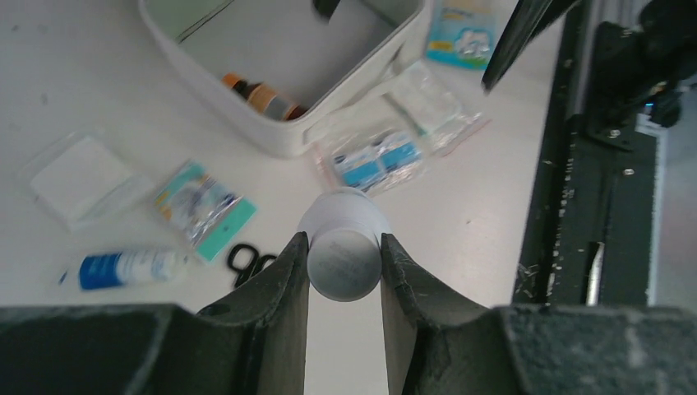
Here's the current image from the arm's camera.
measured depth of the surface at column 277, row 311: 7.4 centimetres
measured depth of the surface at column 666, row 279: 42.4 centimetres
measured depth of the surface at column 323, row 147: 41.2 centimetres
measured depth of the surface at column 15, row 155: 37.9 centimetres
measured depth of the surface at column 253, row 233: 38.6 centimetres
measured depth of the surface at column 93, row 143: 37.8 centimetres
